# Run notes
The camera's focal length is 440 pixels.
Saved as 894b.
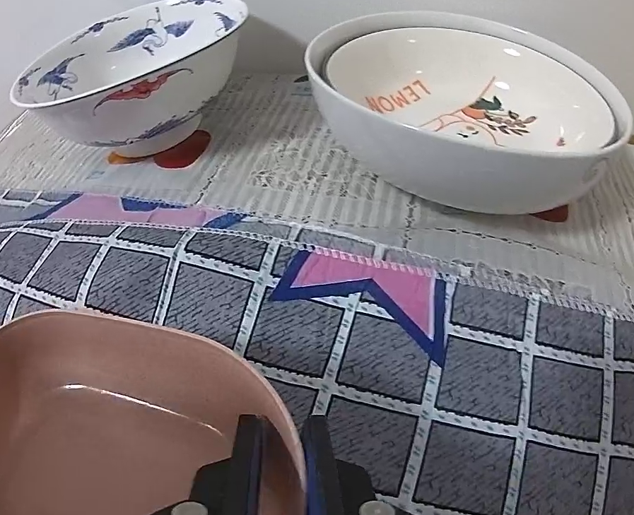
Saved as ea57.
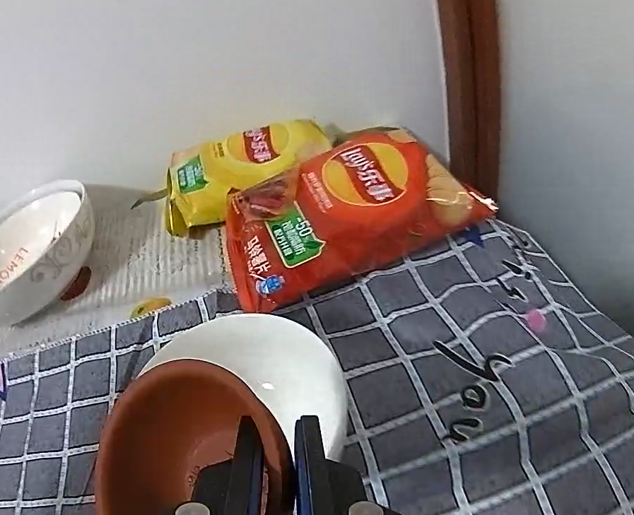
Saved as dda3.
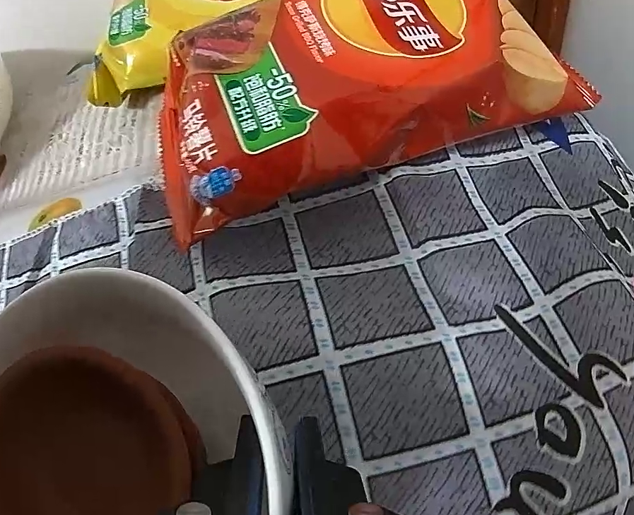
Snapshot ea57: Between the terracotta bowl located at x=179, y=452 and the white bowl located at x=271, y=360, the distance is 12.4 cm.
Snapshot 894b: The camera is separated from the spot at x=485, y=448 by 15.0 cm.
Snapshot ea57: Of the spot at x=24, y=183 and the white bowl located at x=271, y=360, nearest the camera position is the white bowl located at x=271, y=360.
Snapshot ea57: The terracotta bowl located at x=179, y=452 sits 11.9 cm from the camera.
